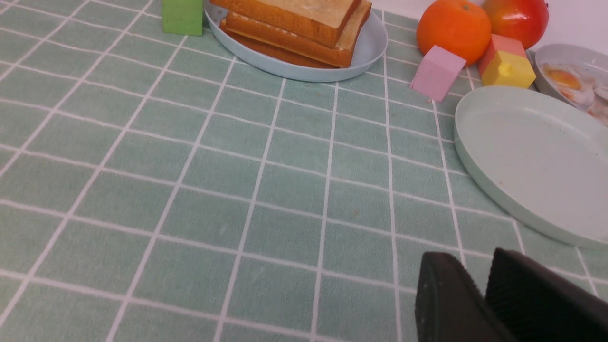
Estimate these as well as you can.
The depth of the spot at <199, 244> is 25.1 cm.
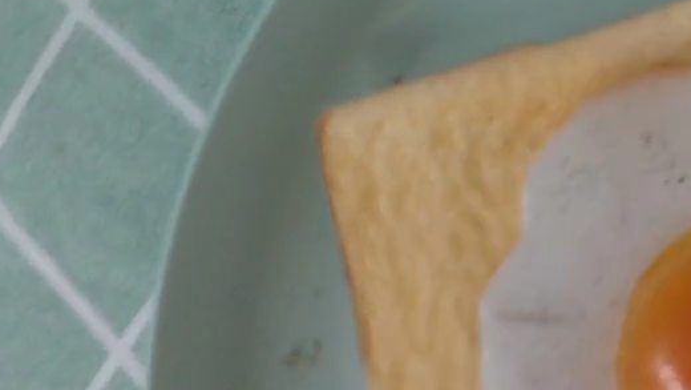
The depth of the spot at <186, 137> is 22.3 cm.
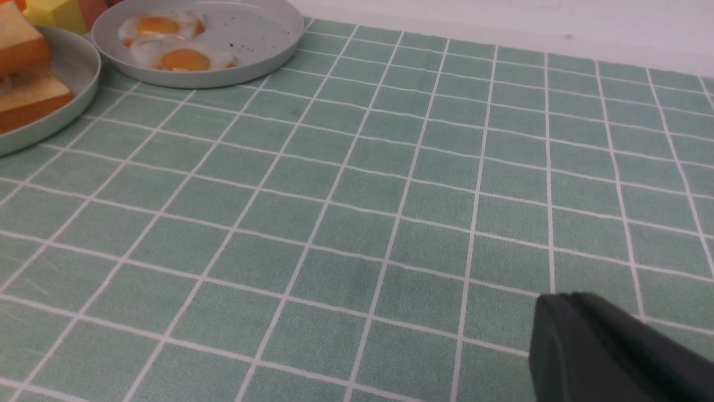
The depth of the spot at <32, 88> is 37.2 cm.
